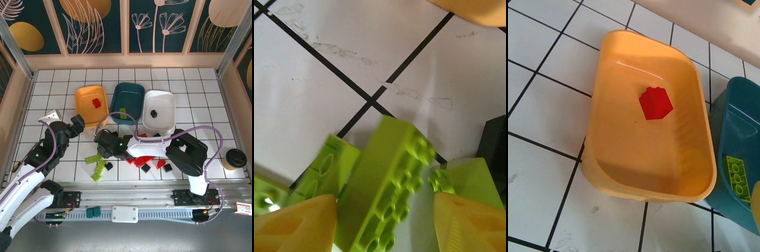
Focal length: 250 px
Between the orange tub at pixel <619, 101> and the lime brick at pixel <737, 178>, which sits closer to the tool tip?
The orange tub is the nearer one.
